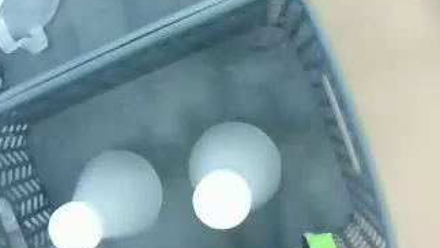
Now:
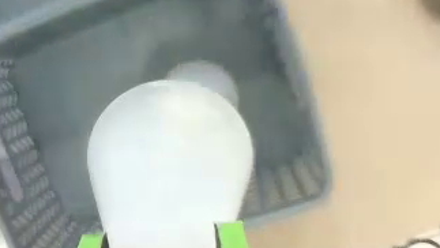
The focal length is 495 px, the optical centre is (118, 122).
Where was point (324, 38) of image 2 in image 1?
[371, 90]
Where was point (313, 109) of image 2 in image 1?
[372, 171]
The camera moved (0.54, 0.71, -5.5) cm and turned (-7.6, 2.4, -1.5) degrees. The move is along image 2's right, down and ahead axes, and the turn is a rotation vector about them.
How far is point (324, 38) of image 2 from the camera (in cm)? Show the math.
Same point in image 1: (371, 90)
Lens distortion: too large to triangulate
Estimated depth ≈ 47.6 cm
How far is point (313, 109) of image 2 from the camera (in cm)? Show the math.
Same point in image 1: (372, 171)
Lens distortion: too large to triangulate
Estimated depth ≈ 37.3 cm
